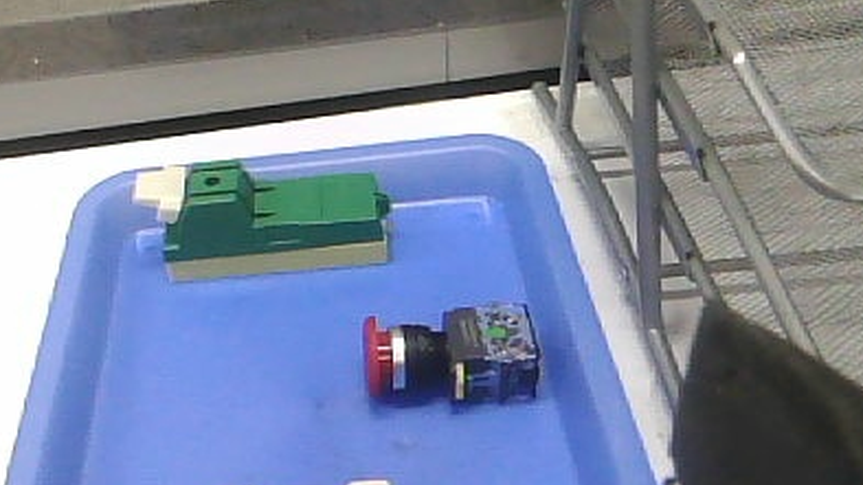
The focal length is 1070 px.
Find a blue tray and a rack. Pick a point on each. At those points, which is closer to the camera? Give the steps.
Blue tray: pixel (174, 393), depth ~ 51.0 cm
Rack: pixel (789, 53), depth ~ 41.3 cm
Depths: 41.3 < 51.0
Answer: rack
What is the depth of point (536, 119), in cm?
65.7
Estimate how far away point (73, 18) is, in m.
0.64
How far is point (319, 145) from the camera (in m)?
0.66
